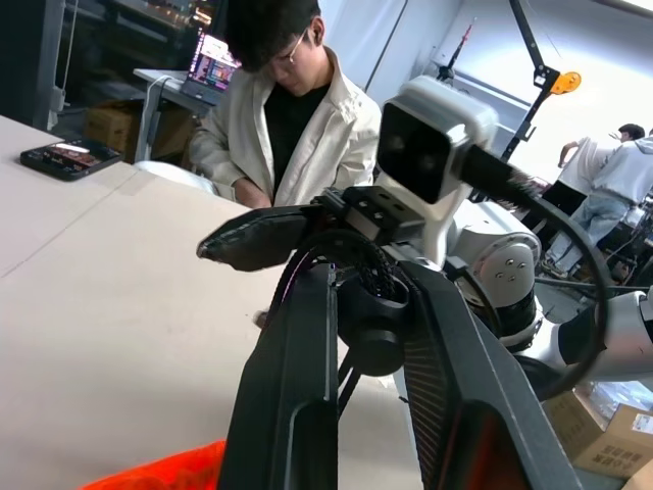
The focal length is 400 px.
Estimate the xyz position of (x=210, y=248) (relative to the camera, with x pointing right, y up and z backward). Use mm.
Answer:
(-46, -1, -161)

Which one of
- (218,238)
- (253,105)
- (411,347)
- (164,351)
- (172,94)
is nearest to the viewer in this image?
(411,347)

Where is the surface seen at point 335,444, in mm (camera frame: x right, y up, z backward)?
(1, -30, -61)

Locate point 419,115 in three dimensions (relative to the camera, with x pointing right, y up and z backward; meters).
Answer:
(0.037, 0.052, -0.160)

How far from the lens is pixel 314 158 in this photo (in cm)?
93.5

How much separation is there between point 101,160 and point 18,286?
295mm

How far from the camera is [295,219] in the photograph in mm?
189

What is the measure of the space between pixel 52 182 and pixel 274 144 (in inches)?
21.32

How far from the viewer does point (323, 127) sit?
92.4 cm

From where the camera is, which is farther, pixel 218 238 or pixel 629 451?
pixel 629 451

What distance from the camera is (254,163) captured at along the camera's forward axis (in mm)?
977

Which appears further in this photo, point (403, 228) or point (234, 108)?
point (234, 108)

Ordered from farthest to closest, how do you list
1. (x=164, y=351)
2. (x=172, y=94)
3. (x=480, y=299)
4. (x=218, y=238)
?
1. (x=172, y=94)
2. (x=164, y=351)
3. (x=480, y=299)
4. (x=218, y=238)

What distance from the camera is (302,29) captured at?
2.672 feet

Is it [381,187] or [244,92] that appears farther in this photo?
[244,92]

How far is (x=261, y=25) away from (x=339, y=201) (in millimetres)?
741

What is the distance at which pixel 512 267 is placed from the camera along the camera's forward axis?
0.880 feet

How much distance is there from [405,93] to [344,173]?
2.686 feet

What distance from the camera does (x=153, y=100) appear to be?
4.617 feet

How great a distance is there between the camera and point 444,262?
0.717ft

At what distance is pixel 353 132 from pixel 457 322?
2.970ft

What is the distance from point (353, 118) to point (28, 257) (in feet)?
2.359

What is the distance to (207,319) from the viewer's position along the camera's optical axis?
15.53 inches
